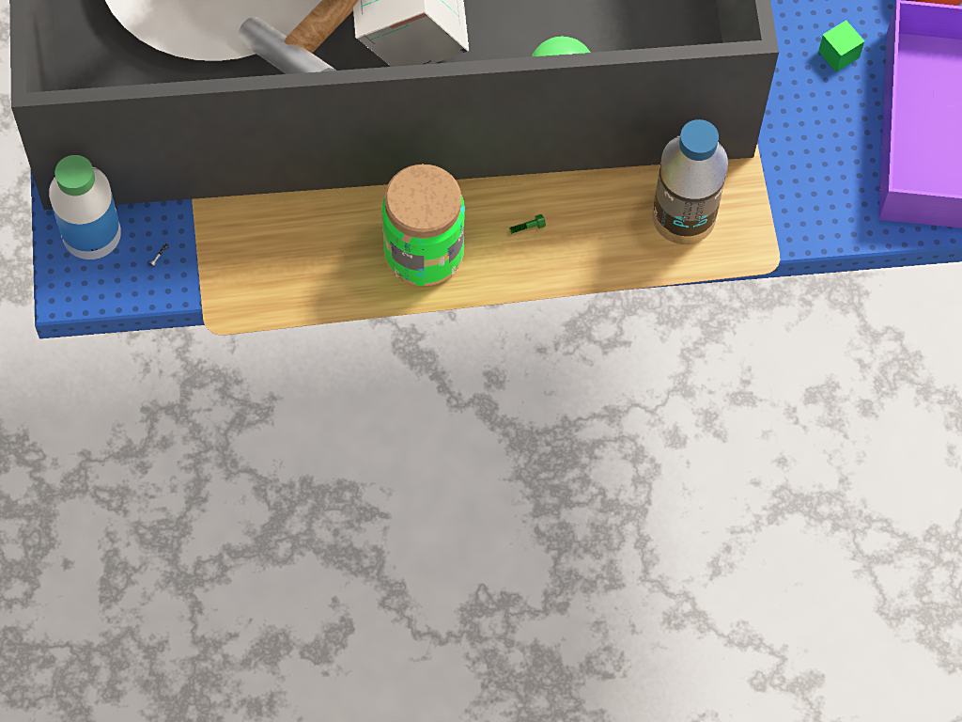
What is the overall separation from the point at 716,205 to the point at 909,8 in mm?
262

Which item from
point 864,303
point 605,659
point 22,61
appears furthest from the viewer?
point 864,303

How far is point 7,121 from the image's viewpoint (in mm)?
3116

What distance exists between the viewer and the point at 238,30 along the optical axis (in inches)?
82.79

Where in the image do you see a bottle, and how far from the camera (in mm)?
[690, 184], 1946 mm

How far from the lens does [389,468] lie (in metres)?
2.928

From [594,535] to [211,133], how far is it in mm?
1082

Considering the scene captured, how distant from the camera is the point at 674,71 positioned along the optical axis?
6.326 ft

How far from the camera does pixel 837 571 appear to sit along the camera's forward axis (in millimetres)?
2883

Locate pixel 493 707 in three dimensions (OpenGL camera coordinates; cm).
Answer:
(1.5, -39.9, -280.9)

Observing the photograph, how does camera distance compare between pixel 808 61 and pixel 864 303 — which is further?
pixel 864 303

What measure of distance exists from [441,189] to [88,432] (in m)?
1.117

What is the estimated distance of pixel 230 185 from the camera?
203.1 centimetres

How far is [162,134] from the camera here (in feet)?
6.380

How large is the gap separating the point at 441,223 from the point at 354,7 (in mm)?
233

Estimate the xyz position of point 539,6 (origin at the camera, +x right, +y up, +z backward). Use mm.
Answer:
(51, 309, -2126)

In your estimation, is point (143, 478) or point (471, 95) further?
point (143, 478)

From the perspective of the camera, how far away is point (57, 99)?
1.888 m
